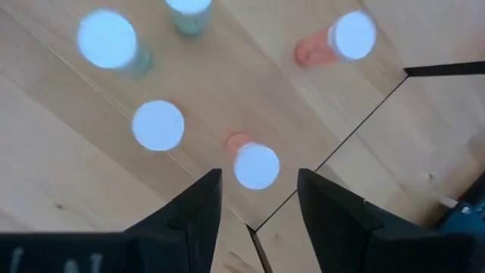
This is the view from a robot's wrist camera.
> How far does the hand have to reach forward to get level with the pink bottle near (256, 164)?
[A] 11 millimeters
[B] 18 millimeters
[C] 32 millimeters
[C]
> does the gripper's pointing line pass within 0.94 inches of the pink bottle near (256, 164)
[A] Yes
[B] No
[A]
